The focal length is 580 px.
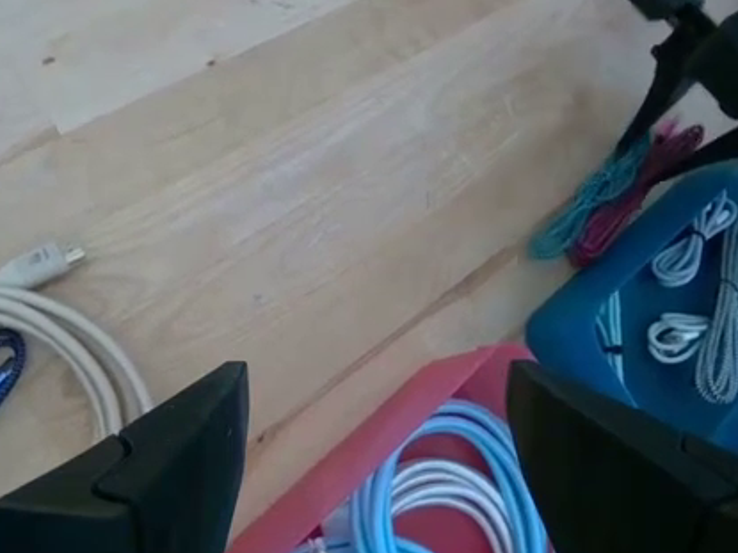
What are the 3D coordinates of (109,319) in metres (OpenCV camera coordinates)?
(-0.133, 0.022, 0.285)

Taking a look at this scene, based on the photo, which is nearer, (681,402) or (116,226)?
(116,226)

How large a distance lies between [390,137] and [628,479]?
1.046 feet

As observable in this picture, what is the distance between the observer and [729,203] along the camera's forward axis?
18.87 inches

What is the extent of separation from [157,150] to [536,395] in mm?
268

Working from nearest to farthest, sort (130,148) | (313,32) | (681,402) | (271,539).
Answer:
1. (271,539)
2. (130,148)
3. (313,32)
4. (681,402)

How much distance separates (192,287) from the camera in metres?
0.305

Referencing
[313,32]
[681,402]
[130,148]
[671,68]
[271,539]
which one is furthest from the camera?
[681,402]

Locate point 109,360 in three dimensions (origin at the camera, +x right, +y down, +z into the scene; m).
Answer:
(-0.125, 0.040, 0.266)

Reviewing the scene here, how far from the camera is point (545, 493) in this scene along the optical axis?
94mm

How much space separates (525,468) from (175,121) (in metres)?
0.277

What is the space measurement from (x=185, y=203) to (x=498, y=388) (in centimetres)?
21.0

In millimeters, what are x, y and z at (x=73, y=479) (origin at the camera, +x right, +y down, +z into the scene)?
(-32, 22, 60)

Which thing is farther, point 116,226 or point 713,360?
point 713,360

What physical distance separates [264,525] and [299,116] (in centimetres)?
23.1

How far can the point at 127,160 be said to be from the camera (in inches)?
11.71

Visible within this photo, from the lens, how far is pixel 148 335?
29.2cm

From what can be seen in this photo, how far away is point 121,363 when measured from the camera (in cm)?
26.5

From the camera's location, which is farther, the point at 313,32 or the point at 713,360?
the point at 713,360

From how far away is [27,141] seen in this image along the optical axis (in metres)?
0.278

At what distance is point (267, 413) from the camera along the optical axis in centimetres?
31.5

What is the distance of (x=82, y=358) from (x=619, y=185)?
378mm

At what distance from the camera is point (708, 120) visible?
20.05 inches
